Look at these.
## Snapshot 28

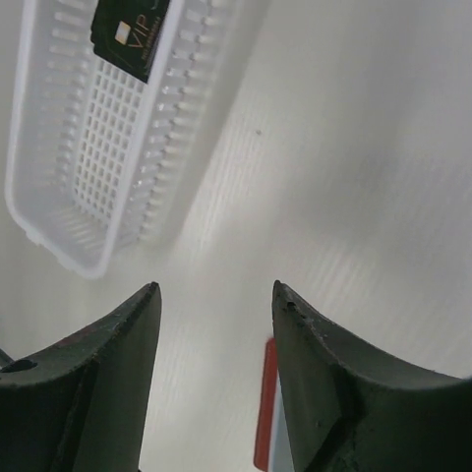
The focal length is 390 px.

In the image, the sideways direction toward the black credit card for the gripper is left.
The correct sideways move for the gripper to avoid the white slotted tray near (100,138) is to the right.
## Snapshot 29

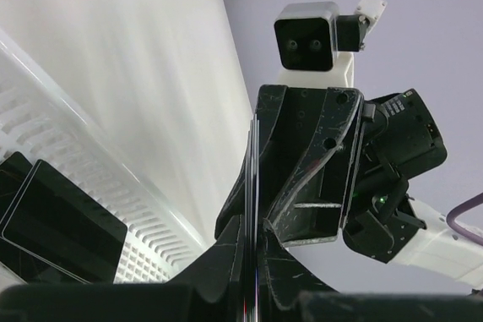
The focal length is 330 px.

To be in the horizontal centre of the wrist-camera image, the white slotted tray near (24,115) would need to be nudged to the right.
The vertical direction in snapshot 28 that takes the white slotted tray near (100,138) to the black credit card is up.
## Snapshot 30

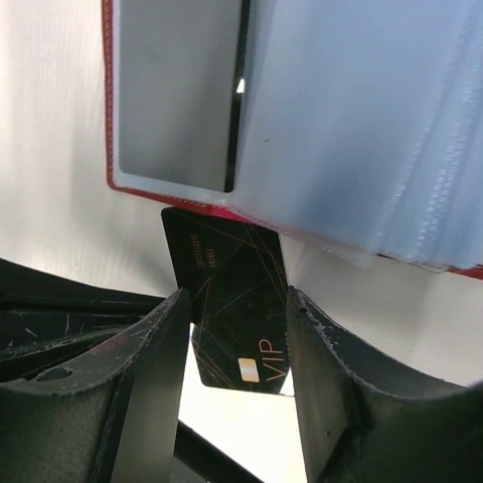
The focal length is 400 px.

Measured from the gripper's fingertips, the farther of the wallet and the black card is the wallet.
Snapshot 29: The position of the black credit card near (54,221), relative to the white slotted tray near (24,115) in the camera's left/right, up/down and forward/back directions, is 0.4in to the right, 2.4in down and 0.5in forward.
